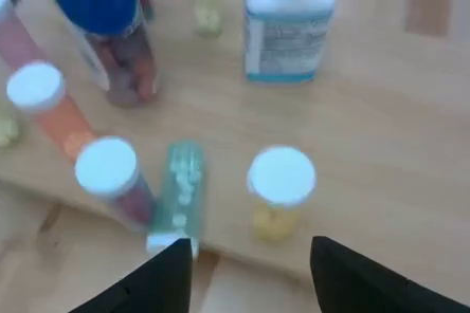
Would moving right or moving left take the gripper toward the small green-tinted bottle at 177,221?

Left.

Could you check whether the gripper is right or left of the bigger white bottle at 287,22 in this image?

Left.

The small green-tinted bottle at 177,221 remains still. In the picture, must the bigger white bottle at 287,22 travel down or up to get to it?

Down.

fingertips past the small green-tinted bottle at 177,221 after moving the gripper 20 cm forward? Return a boolean.

True

